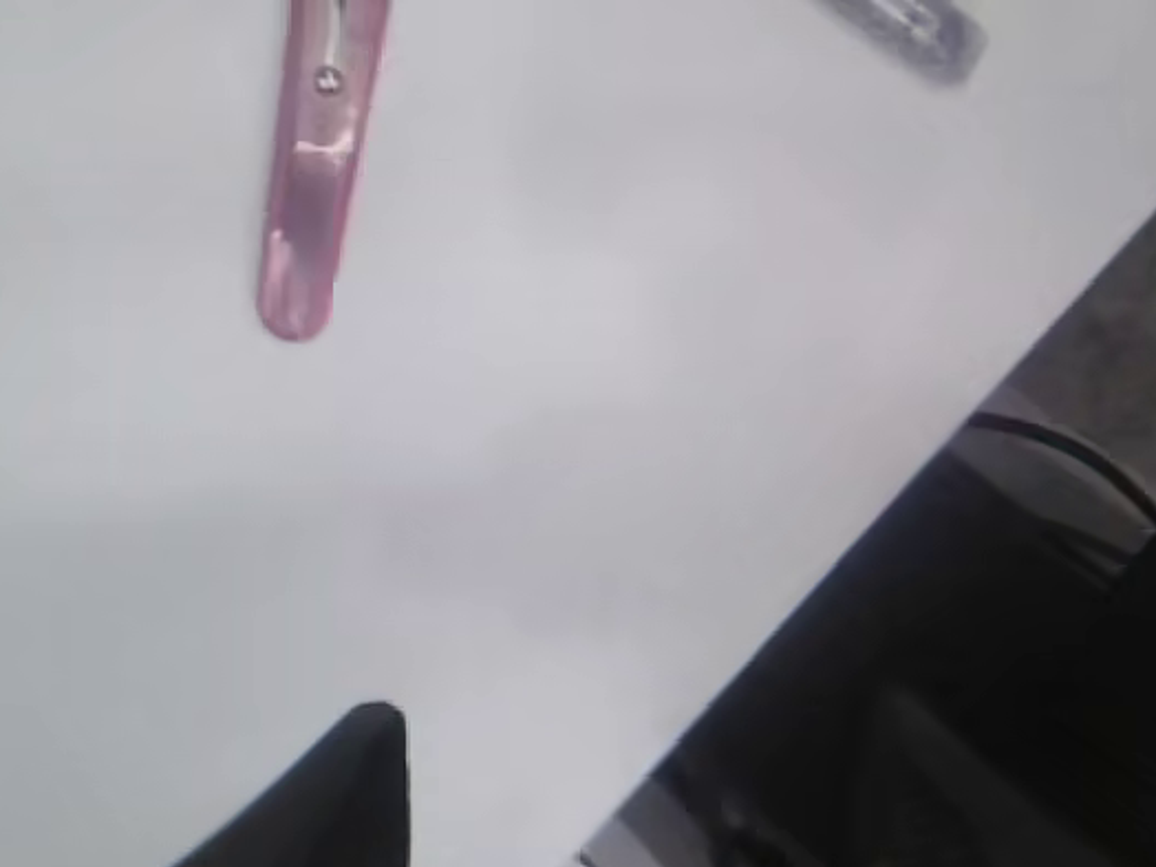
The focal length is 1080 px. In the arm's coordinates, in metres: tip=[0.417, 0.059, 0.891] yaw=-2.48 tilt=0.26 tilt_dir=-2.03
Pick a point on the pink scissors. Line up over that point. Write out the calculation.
Pink scissors: pixel (334, 34)
Spot straight below the gripper: (490, 482)
Error right in the picture ≈ -0.029 m
Error up in the picture ≈ 0.095 m
Picture right, in the arm's axes = (cos(yaw), sin(yaw)) = (cos(-2.48), sin(-2.48)) = (-0.789, -0.614)
Picture up, in the arm's axes = (-sin(yaw), cos(yaw)) = (0.614, -0.789)
Move = error right × picture right + error up × picture up = -0.029 × (-0.789, -0.614) + 0.095 × (0.614, -0.789) = (0.081, -0.057) m
Target = tip + move = (0.417, 0.059) + (0.081, -0.057) = (0.498, 0.002) m
Length of the move = √(0.081² + (-0.057)²) = 0.099 m
Lined up before moving (within 0.02 m)? 0.099 ≥ 0.02, so no
